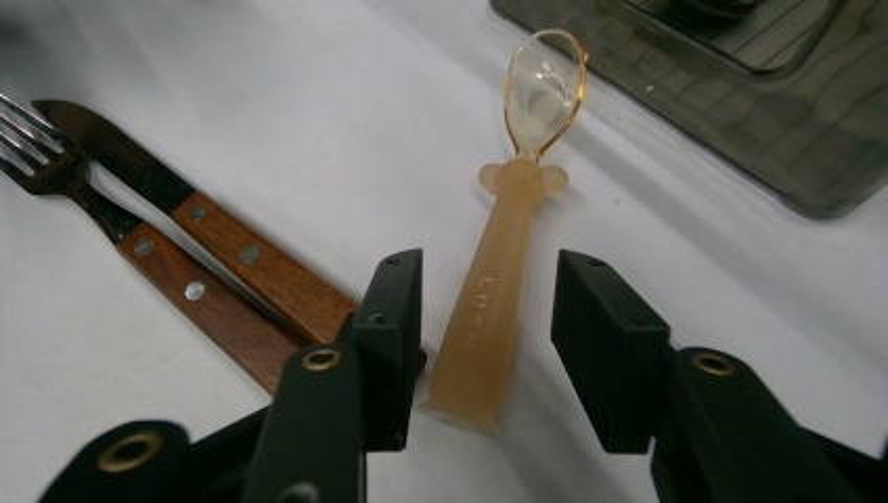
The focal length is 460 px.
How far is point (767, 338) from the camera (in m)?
0.117
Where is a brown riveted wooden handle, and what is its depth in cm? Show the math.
Position in the image: (298, 294)
Edge pixels: (247, 284), (274, 246)
Size in pixels = √((274 − 247)² + (284 − 246)²) = 47 px
Physical size ≈ 1.3 cm
Depth = focal length × physical size ÷ size in pixels = 460 × 1.3 ÷ 47 = 12.7 cm
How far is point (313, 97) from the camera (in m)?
0.177
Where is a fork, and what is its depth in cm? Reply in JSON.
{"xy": [51, 170], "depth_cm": 17.0}
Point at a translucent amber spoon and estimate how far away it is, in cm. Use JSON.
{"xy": [547, 72], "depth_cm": 16.7}
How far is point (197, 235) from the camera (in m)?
0.141
